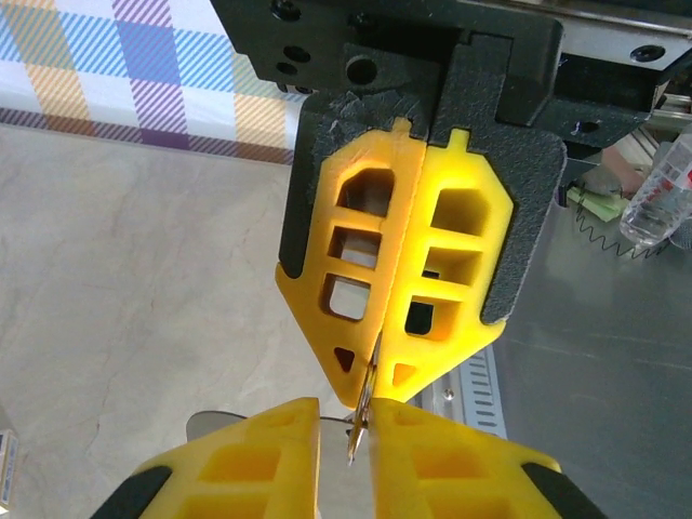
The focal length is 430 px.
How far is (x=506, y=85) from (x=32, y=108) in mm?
924

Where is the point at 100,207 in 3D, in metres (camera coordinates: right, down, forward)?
(-0.329, -0.074, 0.578)

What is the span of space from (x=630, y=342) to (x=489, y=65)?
552 mm

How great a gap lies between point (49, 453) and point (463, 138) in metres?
0.423

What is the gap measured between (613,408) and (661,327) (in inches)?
6.44

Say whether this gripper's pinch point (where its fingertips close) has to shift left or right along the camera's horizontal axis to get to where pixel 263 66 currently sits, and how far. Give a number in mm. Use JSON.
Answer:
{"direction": "left", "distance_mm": 20}

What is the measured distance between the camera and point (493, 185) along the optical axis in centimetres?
8.5

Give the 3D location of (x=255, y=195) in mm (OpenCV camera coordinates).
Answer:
(-125, -98, 634)

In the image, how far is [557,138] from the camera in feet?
0.268

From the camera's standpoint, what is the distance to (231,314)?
47.6 cm

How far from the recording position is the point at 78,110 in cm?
75.1

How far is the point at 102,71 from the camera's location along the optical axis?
69.8cm

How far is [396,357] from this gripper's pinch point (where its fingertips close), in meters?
0.018

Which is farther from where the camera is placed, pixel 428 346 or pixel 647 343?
pixel 647 343

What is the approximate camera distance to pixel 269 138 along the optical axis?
75.3cm

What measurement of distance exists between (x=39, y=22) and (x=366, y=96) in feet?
2.664

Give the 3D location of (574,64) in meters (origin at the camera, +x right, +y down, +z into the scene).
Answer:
(0.055, -0.046, 0.098)

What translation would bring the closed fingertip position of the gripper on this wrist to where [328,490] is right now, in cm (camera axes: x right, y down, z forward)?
(-1.1, 15.7, 26.1)

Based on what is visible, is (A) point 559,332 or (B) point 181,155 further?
(B) point 181,155

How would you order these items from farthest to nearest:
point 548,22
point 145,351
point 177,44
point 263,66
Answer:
point 177,44
point 145,351
point 263,66
point 548,22

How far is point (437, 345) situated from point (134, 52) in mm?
761

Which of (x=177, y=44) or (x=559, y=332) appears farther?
(x=177, y=44)

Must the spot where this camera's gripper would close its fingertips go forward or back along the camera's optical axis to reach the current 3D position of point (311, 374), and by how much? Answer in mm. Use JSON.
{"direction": "forward", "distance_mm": 340}

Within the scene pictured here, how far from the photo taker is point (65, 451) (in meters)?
0.355

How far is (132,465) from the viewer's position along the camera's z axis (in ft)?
1.160

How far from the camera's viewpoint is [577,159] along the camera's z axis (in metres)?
0.121

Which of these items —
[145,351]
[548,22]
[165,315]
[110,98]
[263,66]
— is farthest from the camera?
[110,98]
